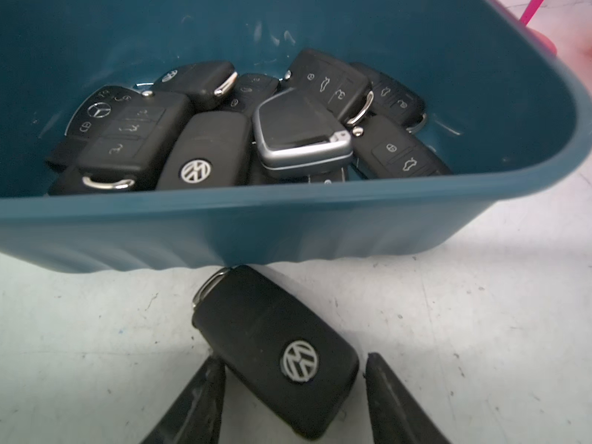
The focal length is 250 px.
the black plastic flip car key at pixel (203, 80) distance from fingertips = 135 millimetres
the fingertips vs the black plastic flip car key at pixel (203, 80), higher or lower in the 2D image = lower
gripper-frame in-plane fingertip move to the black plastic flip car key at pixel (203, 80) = left by 44 millimetres and up by 91 millimetres
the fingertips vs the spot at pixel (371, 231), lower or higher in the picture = lower
